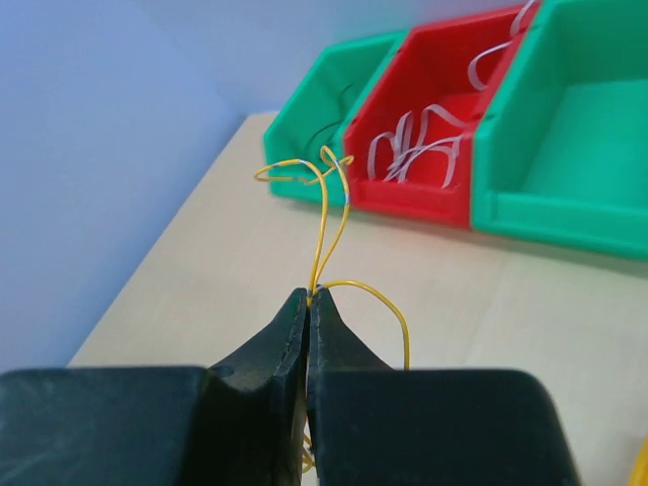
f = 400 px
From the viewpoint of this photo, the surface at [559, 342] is 0.241 m away.
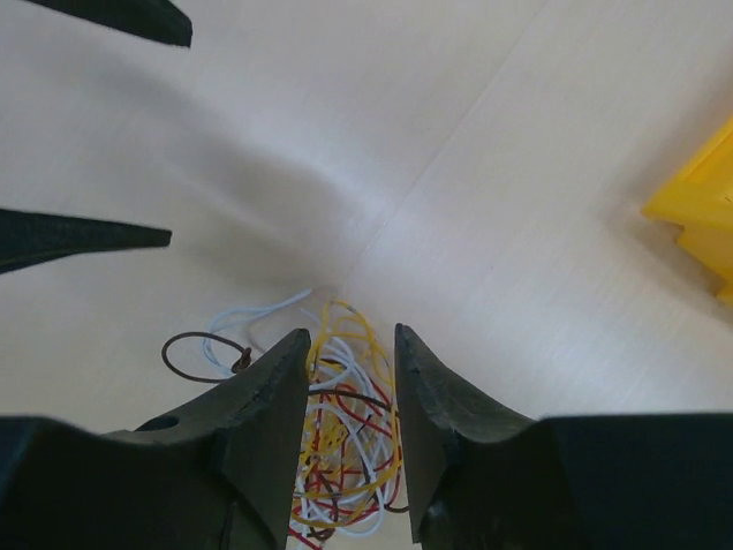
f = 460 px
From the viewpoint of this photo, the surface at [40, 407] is 0.246 m away.
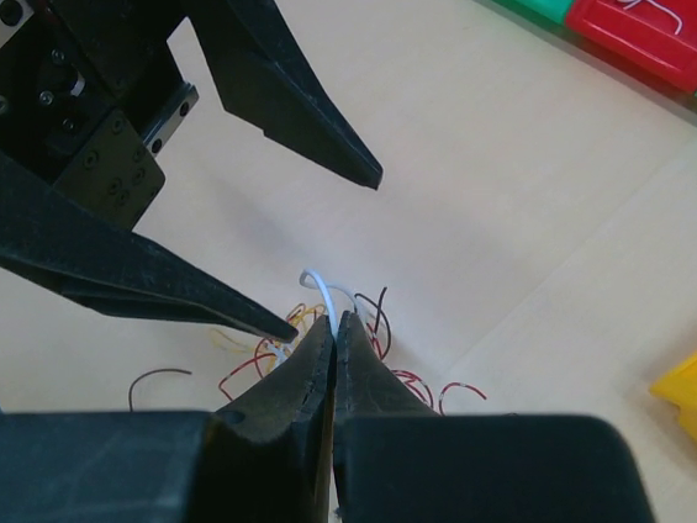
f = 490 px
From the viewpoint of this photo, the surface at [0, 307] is 0.402 m away.
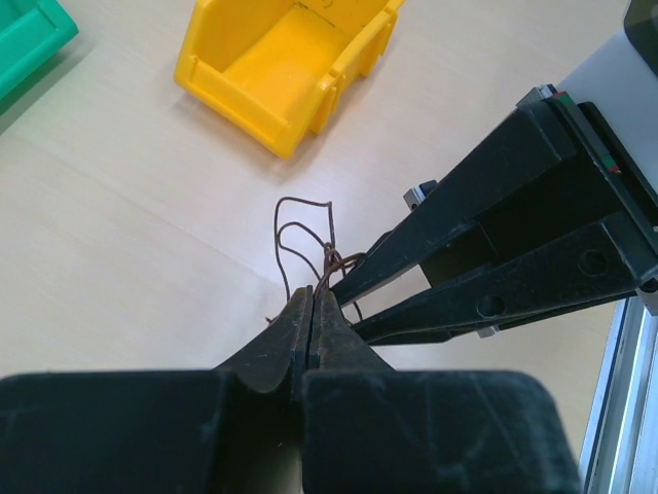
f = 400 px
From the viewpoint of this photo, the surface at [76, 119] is 0.336 m away.
